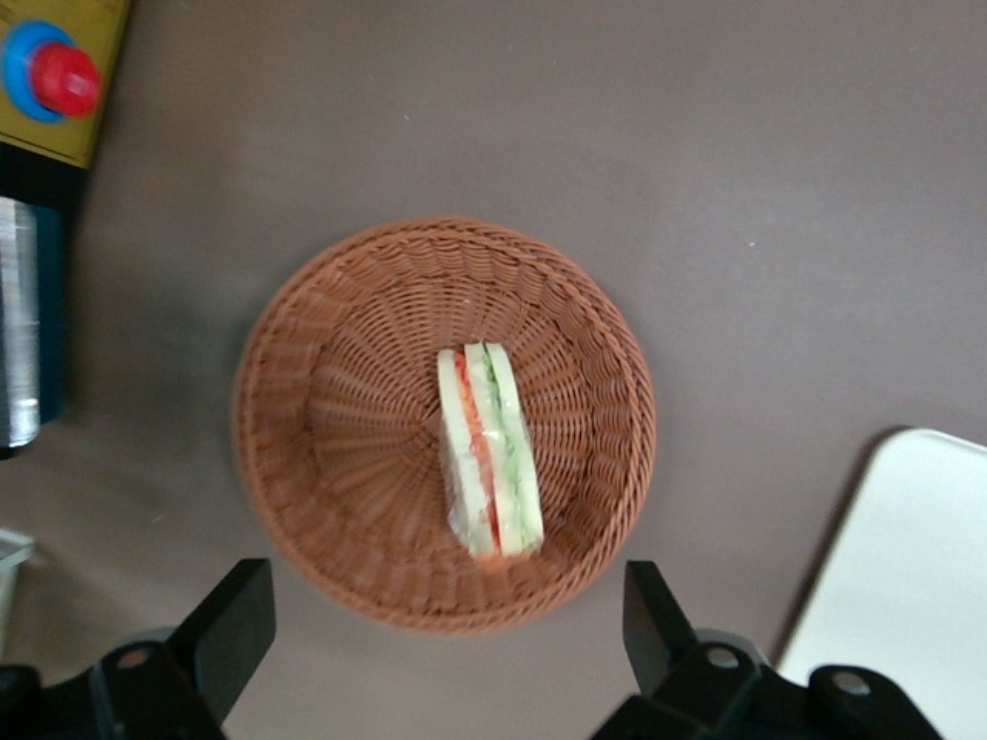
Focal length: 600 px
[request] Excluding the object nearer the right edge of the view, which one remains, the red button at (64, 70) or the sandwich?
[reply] the red button
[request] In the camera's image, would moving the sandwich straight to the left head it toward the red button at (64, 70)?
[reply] yes
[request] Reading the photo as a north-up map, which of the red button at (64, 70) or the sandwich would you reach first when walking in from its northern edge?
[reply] the red button
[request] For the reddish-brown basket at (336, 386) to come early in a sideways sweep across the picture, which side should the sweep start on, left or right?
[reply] left
